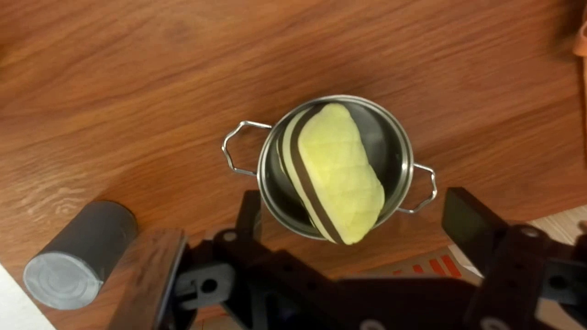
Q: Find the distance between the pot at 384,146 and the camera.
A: 9.0 inches
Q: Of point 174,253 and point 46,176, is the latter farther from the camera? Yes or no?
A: yes
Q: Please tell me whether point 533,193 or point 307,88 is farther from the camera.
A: point 533,193
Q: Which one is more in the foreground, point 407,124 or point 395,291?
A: point 395,291
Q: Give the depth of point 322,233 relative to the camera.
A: 9.0 inches
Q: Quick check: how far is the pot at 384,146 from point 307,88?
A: 2.6 inches
